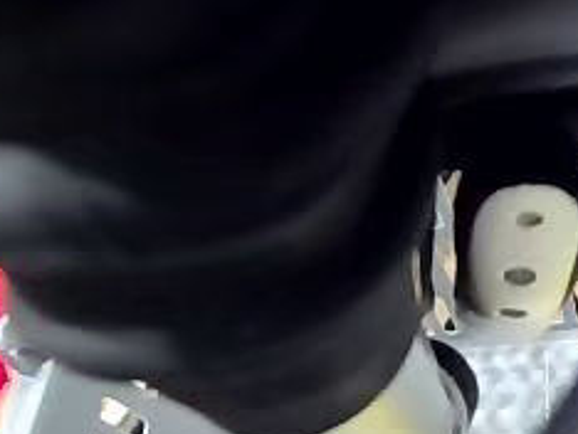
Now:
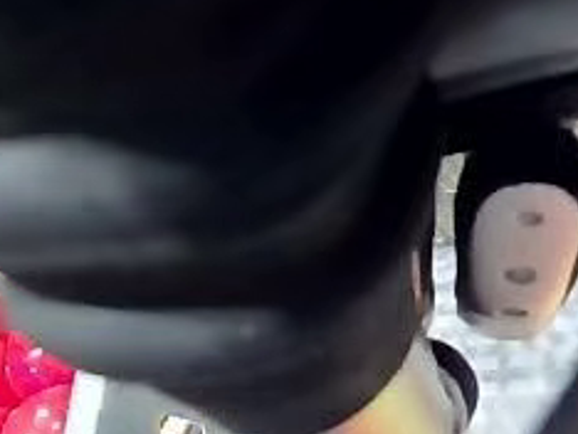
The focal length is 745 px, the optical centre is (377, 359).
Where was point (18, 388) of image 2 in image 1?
out of view
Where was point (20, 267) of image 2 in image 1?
on the gripper
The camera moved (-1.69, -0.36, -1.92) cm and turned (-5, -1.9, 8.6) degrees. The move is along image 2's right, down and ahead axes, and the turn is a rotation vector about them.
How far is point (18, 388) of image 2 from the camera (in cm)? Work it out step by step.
Same point in image 1: out of view, so can't triangulate
Depth by eye ≈ 47.2 cm
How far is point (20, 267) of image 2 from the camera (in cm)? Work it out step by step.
Same point in image 1: it moves with the camera, so can't triangulate
Depth by eye ≈ 6.1 cm
